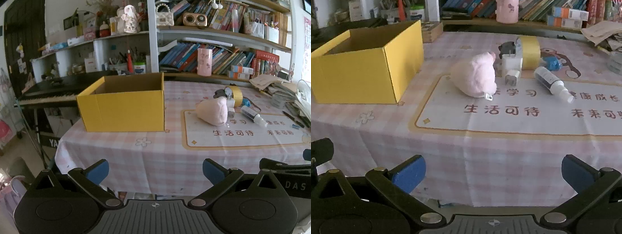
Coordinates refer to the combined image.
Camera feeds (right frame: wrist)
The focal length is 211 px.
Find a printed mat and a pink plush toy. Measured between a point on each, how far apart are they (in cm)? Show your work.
Printed mat: at (529, 113), depth ~ 36.7 cm
Pink plush toy: at (476, 78), depth ~ 36.2 cm
Difference across the image ~ 11.0 cm
Depth difference = 36.7 - 36.2 = 0.5 cm
Distance = sqrt(difference across the image**2 + depth difference**2) = sqrt(11.0**2 + 0.5**2) = 11.0 cm
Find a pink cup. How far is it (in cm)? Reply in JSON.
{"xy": [507, 2], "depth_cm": 70.9}
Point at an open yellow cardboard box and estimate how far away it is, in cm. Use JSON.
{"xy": [365, 68], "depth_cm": 32.9}
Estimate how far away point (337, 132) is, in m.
0.336
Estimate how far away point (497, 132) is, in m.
0.325
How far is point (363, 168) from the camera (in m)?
0.392
